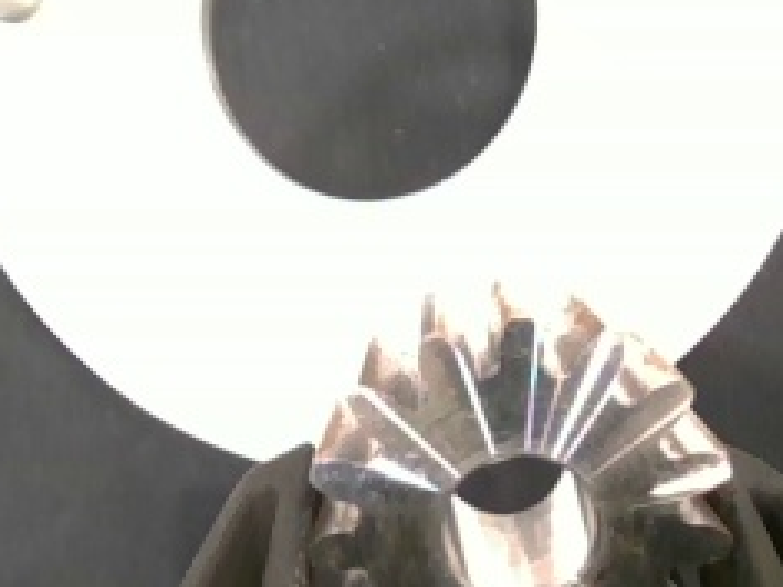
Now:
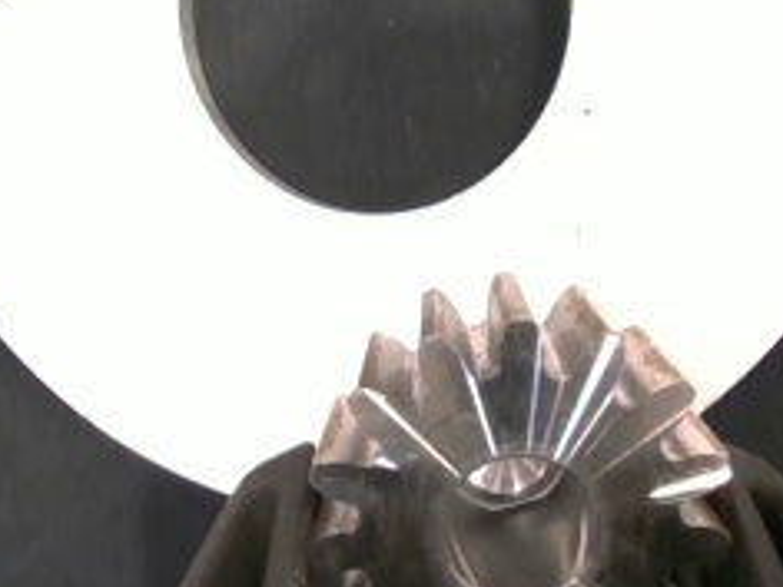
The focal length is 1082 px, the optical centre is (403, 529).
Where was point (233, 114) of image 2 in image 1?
[247, 121]
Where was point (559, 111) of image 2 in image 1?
[528, 119]
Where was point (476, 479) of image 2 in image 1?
moved
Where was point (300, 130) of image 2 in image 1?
[303, 140]
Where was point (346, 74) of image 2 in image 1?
[343, 90]
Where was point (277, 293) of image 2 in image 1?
[282, 282]
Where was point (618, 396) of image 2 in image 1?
moved
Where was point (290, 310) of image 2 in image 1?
[294, 296]
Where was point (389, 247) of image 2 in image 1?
[383, 240]
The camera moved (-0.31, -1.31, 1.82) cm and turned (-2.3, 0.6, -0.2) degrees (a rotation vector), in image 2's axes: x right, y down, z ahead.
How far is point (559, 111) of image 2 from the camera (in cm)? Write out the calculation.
Same point in image 1: (528, 119)
Lens distortion: small
Corrected for the turn = (528, 119) rotated by (2.3, -0.6, 0.2) degrees = (520, 69)
Parallax in y = 69 - 111 = -42 px
Pixels from centre = 69 - 529 = -460 px
Depth = (focal length * move down - pixels from centre * move ahead) / parallax = (1082 * (-1.31) - (-460) * 1.82) / (-42) = (-1417.42 - (-837.2)) / (-42) = -580.22 / (-42) = 13.8 cm
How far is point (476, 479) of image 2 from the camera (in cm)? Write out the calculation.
Same point in image 1: it moved, so can't triangulate
Depth by eye ≈ 10.8 cm
